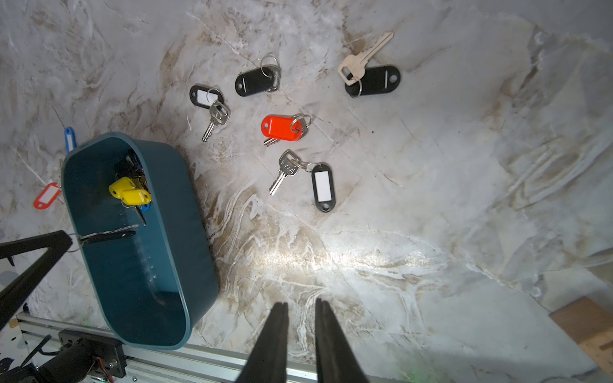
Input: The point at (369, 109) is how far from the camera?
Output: 20.4 cm.
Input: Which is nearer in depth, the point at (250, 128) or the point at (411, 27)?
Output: The point at (411, 27).
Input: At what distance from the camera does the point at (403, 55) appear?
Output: 18.8 cm.
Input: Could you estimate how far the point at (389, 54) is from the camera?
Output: 19.1 cm.
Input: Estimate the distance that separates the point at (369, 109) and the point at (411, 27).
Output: 6.9 cm.
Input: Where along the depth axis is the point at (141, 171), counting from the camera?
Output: 30.2 cm.
